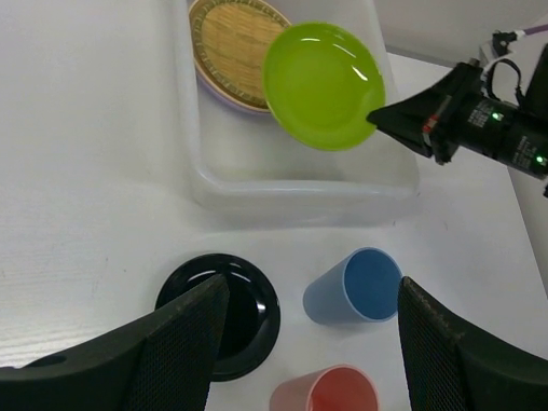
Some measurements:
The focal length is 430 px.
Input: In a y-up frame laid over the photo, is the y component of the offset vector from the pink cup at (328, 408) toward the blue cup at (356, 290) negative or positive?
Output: Positive
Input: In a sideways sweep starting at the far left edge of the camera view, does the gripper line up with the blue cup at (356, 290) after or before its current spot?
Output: After
